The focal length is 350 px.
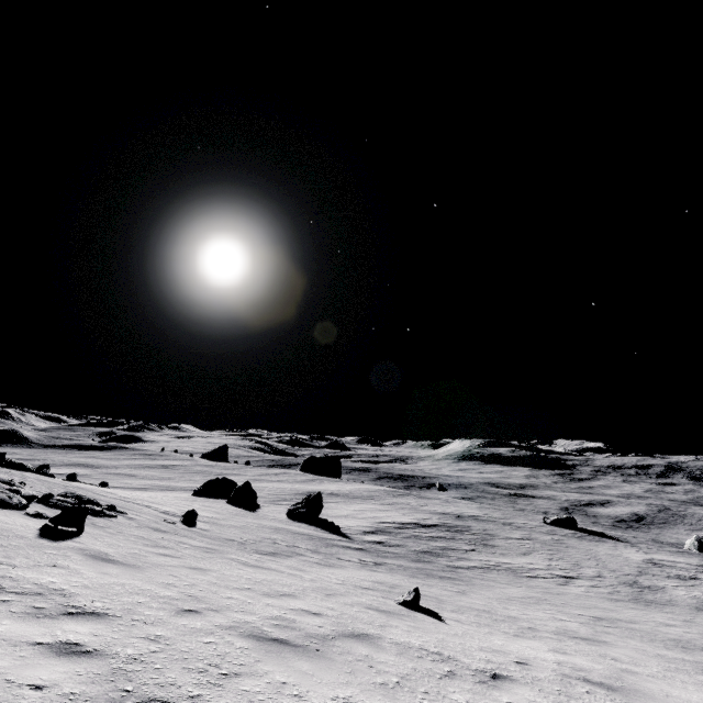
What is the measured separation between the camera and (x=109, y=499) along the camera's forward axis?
631 inches

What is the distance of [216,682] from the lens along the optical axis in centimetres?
340

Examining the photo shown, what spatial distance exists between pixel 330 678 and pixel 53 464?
97711mm

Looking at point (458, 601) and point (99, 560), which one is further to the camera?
point (458, 601)

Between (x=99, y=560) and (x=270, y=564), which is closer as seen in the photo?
(x=99, y=560)

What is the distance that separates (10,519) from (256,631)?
6696 millimetres

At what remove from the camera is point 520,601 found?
1295cm

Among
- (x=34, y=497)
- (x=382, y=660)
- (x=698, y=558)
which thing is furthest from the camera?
(x=698, y=558)

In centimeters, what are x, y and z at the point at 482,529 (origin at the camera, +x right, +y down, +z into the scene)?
(1127, 1533, 3019)

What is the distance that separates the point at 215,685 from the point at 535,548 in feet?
91.2

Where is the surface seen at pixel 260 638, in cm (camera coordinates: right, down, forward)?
(-124, 393, 480)

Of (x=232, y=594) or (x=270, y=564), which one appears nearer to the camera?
(x=232, y=594)

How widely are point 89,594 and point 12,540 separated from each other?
280 centimetres

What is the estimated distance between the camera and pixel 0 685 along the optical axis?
2594 millimetres

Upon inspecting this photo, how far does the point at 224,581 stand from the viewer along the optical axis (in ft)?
24.0

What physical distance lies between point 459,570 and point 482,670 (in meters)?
12.8

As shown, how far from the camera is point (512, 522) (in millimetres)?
37125

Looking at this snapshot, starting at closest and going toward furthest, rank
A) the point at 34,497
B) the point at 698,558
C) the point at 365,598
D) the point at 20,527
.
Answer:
1. the point at 20,527
2. the point at 365,598
3. the point at 34,497
4. the point at 698,558

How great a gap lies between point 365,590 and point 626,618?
987 centimetres

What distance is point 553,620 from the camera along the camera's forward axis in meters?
11.0

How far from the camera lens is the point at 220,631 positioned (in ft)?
15.5

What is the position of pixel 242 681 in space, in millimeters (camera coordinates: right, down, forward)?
(-1100, 3322, 3537)

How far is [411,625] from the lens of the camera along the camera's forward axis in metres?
7.41
